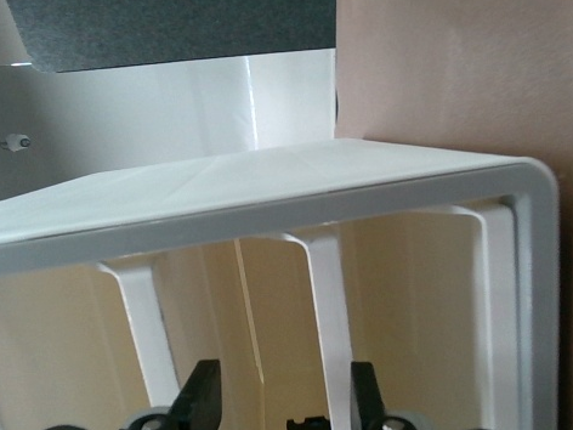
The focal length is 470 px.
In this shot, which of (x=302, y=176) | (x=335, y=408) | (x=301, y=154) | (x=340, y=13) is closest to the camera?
(x=335, y=408)

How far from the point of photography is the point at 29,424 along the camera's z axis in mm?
190

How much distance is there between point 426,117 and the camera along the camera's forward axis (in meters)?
0.306

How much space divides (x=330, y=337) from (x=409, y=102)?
0.707 feet

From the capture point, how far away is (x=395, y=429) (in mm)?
112

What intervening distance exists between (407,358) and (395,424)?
0.143m

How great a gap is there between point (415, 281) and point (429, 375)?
5.1cm

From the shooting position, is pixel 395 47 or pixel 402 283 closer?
pixel 402 283

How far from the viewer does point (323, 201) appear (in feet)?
0.516

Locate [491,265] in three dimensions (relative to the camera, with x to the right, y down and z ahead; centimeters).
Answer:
(8.0, 2.0, 17.8)

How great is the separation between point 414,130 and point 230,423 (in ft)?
0.751

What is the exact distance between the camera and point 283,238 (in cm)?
16.9

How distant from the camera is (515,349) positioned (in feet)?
0.598

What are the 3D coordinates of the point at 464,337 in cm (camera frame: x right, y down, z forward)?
(7.9, 5.4, 20.3)

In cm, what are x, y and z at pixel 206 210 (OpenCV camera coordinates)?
(-2.6, -0.1, 15.7)

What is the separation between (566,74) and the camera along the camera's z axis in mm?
166

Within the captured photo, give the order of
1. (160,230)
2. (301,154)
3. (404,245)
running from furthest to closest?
(301,154)
(404,245)
(160,230)

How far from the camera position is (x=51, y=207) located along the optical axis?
23.5cm

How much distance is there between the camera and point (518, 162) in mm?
164

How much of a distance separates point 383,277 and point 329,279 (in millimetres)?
88

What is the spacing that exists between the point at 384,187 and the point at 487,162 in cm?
4.1

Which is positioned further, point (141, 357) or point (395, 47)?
point (395, 47)

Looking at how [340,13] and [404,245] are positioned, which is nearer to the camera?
[404,245]
